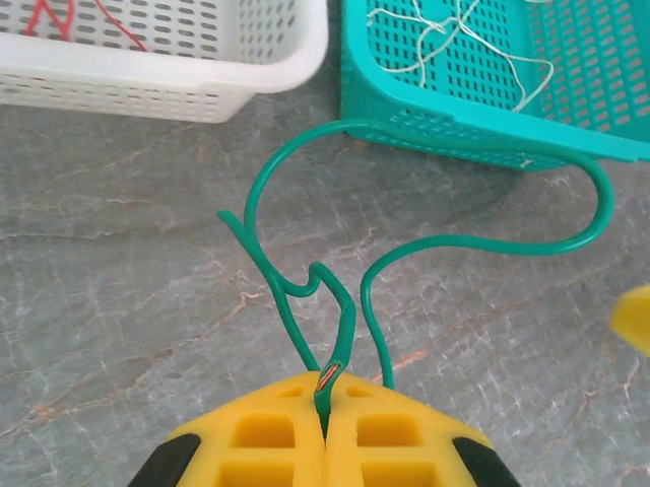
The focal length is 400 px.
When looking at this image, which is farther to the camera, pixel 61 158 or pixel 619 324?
pixel 61 158

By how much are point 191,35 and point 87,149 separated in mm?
115

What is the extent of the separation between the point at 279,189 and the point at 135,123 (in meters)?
0.10

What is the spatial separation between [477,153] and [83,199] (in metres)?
0.28

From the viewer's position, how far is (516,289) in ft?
1.08

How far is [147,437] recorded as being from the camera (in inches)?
8.84

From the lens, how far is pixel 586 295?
1.156 feet

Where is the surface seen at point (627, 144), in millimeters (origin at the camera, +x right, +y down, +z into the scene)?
(196, -64, 253)

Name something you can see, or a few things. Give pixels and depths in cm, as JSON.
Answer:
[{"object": "grey table", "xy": [122, 304], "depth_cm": 23.7}]

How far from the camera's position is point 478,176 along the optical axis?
347 millimetres

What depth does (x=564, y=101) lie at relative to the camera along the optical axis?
0.35 meters

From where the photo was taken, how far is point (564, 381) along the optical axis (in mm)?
322

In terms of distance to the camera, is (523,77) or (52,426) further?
(523,77)

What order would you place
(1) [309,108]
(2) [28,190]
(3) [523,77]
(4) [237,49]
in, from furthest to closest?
(3) [523,77], (1) [309,108], (4) [237,49], (2) [28,190]

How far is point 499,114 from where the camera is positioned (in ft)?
0.73

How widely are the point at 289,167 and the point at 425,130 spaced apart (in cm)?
9.8

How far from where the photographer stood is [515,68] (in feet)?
1.28

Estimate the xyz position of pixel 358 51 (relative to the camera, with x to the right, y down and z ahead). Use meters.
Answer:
(0.019, -0.099, 0.203)
